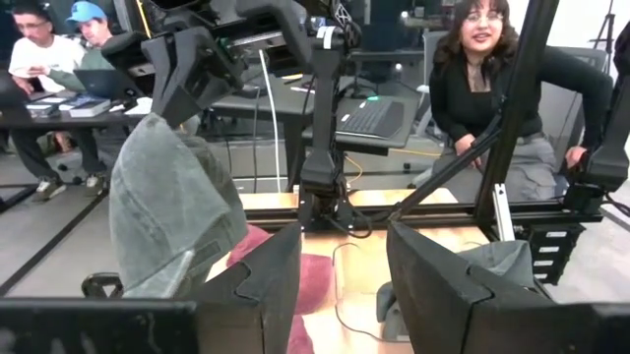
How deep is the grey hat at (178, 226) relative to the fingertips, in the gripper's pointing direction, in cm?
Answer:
8.3 cm
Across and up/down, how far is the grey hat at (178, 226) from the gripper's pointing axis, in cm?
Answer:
Left by 9.9 cm, down by 4.2 cm
